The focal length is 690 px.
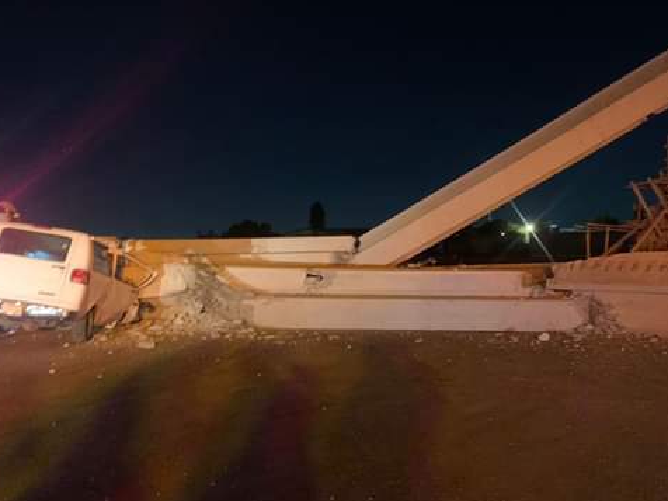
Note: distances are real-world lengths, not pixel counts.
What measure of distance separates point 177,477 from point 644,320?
7.34 metres

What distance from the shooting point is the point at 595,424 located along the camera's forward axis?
19.0ft

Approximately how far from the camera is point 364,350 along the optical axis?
9.37 meters

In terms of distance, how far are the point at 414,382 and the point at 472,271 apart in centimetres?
393

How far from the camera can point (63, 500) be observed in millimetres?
4630

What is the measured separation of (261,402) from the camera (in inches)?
271

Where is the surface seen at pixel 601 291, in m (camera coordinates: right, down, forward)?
(4.00, 0.61, 10.08)

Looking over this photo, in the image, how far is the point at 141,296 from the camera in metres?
11.9

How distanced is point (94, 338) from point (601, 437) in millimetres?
7701

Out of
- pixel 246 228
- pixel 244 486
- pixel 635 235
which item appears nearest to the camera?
pixel 244 486

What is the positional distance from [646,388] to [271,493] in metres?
4.29

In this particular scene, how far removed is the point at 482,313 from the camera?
410 inches

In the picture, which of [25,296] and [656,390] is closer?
[656,390]

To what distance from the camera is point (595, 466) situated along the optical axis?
15.8 feet

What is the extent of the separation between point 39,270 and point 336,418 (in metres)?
5.45

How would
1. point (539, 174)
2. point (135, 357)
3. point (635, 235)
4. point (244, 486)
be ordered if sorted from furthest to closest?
point (635, 235), point (539, 174), point (135, 357), point (244, 486)

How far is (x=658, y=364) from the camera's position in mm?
7962

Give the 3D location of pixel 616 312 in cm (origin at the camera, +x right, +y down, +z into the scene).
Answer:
(416, 91, 991)

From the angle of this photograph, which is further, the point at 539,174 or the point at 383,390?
the point at 539,174

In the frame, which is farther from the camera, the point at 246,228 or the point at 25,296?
the point at 246,228

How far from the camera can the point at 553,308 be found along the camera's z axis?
10.1 meters

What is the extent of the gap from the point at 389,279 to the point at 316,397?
14.7 ft

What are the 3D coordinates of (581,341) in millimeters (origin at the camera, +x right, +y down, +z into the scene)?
(3442, 1269, 9403)
